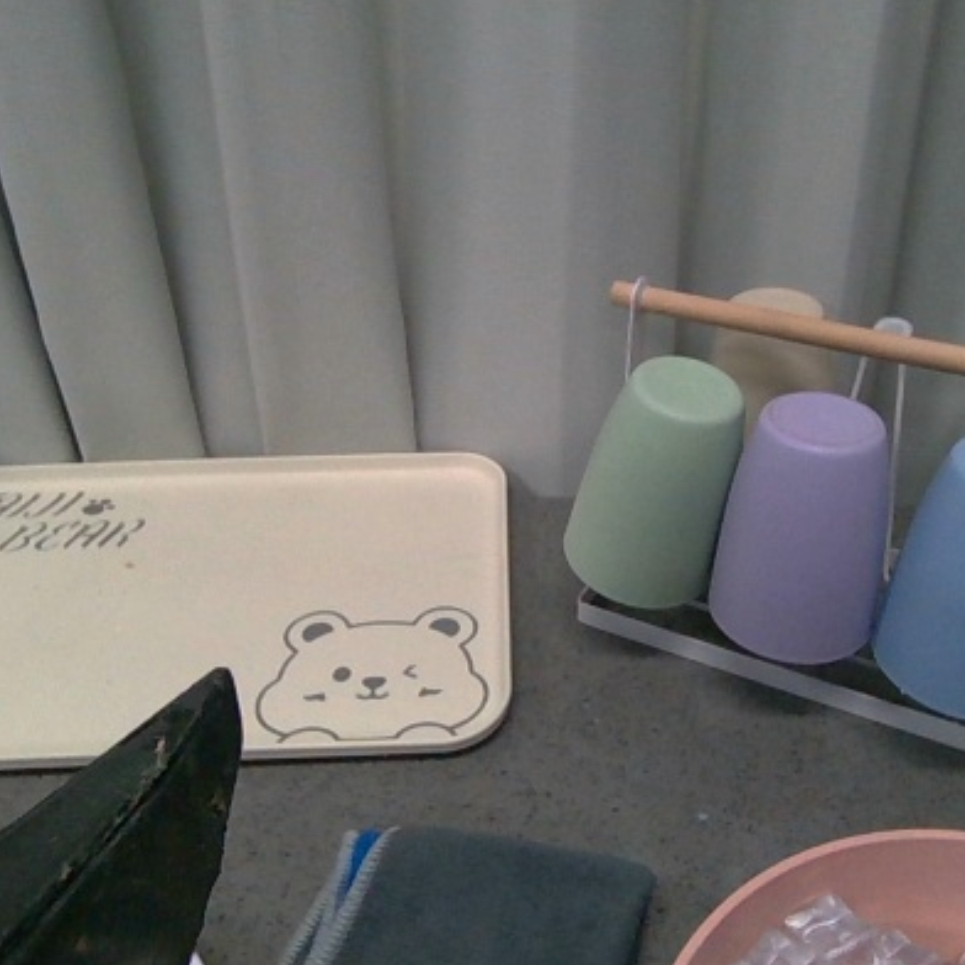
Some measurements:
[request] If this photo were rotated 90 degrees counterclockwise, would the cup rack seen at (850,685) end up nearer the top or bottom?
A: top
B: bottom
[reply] A
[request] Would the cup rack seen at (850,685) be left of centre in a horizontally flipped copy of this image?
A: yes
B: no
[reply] A
